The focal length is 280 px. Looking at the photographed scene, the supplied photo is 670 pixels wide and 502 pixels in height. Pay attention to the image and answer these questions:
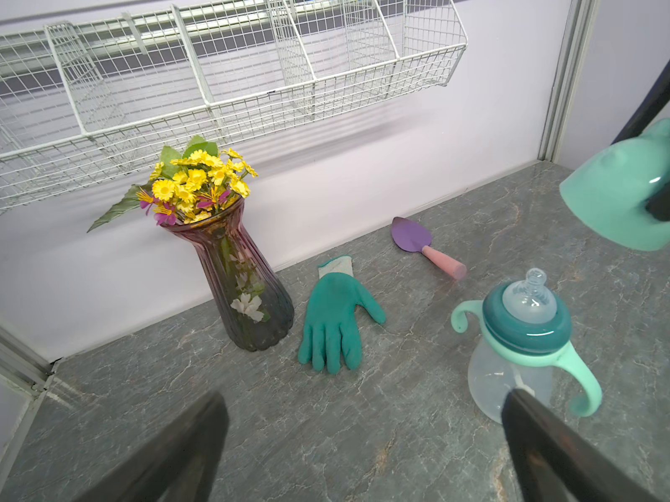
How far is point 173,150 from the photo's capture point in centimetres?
32.4

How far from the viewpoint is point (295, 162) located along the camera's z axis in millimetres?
528

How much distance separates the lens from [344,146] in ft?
1.784

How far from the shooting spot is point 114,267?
1.640 feet

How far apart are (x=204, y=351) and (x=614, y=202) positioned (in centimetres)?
50.5

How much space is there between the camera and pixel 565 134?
0.672 meters

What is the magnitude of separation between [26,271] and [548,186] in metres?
0.970

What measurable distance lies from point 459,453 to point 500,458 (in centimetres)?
3.9

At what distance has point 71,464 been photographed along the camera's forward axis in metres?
0.372

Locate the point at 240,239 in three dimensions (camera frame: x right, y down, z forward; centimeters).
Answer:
(-11.7, -1.4, 36.7)

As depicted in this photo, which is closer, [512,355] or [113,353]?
[512,355]

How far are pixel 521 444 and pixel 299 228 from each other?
0.537 metres

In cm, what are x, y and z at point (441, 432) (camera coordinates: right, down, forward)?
(11.6, 18.5, 30.0)

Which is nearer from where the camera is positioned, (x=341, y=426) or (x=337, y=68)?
(x=341, y=426)

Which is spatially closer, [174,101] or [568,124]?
[174,101]

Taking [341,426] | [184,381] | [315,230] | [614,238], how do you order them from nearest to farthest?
[614,238]
[341,426]
[184,381]
[315,230]

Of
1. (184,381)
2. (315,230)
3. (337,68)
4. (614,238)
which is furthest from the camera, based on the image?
(315,230)

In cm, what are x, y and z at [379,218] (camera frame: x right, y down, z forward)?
(10.5, -7.0, 64.3)

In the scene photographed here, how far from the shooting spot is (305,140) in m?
0.517

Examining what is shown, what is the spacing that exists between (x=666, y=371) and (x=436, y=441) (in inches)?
10.80

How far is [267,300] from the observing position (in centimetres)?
40.5

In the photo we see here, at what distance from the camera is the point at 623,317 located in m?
0.346

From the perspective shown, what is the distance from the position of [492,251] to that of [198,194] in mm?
467
